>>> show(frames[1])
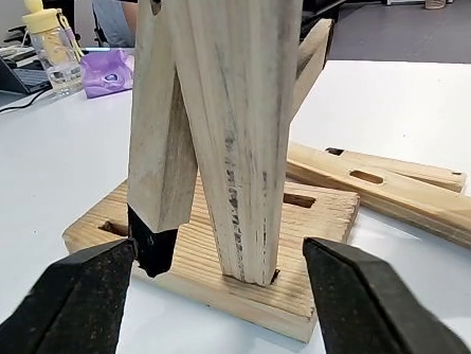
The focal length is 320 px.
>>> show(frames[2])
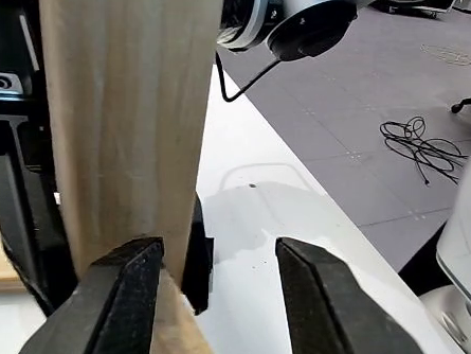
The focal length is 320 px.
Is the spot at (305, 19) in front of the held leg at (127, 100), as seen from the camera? No.
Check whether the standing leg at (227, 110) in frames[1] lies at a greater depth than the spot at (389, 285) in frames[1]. Yes.
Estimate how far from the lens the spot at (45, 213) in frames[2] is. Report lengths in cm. 10
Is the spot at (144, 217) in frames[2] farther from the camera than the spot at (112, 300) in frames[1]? Yes.
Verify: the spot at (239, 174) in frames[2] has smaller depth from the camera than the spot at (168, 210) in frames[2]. No.
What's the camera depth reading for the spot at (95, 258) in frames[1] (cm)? 7
